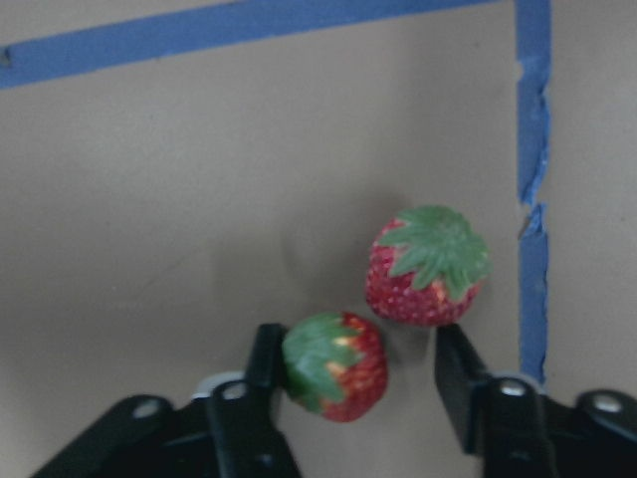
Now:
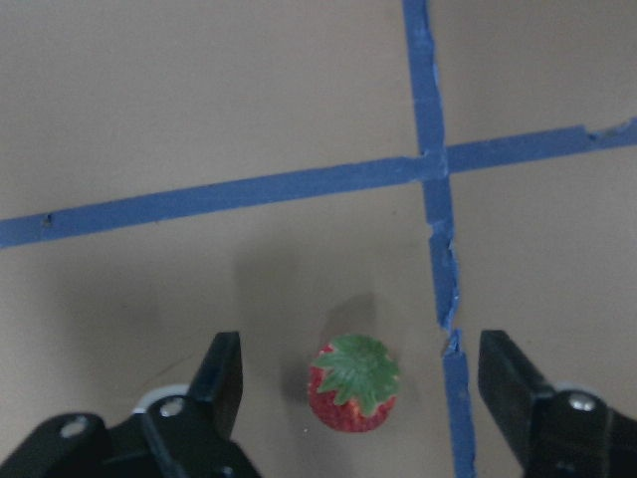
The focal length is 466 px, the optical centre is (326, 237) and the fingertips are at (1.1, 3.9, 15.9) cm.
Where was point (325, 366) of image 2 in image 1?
[397, 242]
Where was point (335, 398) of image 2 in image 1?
[414, 281]
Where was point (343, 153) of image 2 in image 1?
out of view
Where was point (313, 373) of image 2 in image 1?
[377, 255]
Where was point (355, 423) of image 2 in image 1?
[439, 312]
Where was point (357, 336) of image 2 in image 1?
[432, 206]
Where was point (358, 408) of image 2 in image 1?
[444, 292]
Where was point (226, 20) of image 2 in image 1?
out of view
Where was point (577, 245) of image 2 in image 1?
out of view
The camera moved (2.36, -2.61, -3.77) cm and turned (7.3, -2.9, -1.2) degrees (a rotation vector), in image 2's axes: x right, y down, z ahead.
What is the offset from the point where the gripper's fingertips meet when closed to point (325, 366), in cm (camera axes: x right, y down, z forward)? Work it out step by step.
Match in image 1: (397, 242)
Lens distortion: small
Without the rotation = (397, 242) rotated by (-7.3, 2.9, 1.2) degrees = (421, 304)
Parallax in x = 421 − 325 = 96 px
Pixels from centre = 421 − 326 = 95 px
Depth = (focal length × move right − pixels from centre × move ahead) / parallax = (466 × 2.36 − 95 × (-3.77)) / 96 = (1099.76 − (-358.15)) / 96 = 1457.91 / 96 = 15.2 cm
Right of the camera = (x − centre x) × depth / focal length = (325 − 326) × 15.2 / 466 = 0.0 cm
Down from the camera = (y − centre y) × depth / focal length = (366 − 237) × 15.2 / 466 = 4.2 cm
Offset = (right, down, depth) − fingertips = (0.0, 4.2, 15.2) − (1.1, 3.9, 15.9) = (-1.1, 0.3, -0.7) cm
Would the fingertips close on that exact spot? yes
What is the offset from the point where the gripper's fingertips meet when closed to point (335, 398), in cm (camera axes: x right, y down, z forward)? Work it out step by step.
Match in image 1: (414, 281)
Lens distortion: small
Without the rotation = (414, 281) rotated by (-7.3, 2.9, 1.2) degrees = (439, 345)
Parallax in x = 439 − 335 = 104 px
Pixels from centre = 439 − 326 = 113 px
Depth = (focal length × move right − pixels from centre × move ahead) / parallax = (466 × 2.36 − 113 × (-3.77)) / 104 = (1099.76 − (-426.01)) / 104 = 1525.77 / 104 = 14.7 cm
Right of the camera = (x − centre x) × depth / focal length = (335 − 326) × 14.7 / 466 = 0.3 cm
Down from the camera = (y − centre y) × depth / focal length = (398 − 237) × 14.7 / 466 = 5.1 cm
Offset = (right, down, depth) − fingertips = (0.3, 5.1, 14.7) − (1.1, 3.9, 15.9) = (-0.8, 1.2, -1.2) cm
Would the fingertips close on that exact spot? yes
